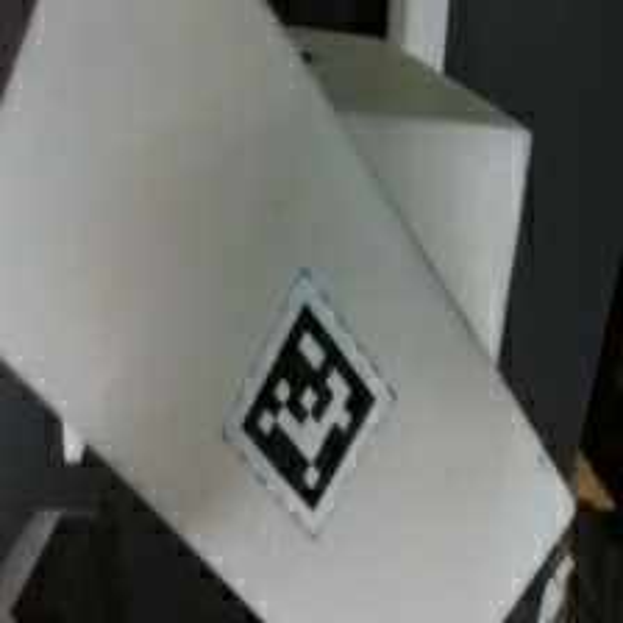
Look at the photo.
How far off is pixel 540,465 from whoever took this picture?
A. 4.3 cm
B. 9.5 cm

B.

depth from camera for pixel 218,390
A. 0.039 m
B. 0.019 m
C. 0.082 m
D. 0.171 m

C.

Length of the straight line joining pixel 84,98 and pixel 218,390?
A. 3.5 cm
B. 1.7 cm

A.

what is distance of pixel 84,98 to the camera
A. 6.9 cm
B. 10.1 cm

A.

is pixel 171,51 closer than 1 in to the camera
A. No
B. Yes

A.

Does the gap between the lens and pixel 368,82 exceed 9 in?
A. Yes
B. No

B.

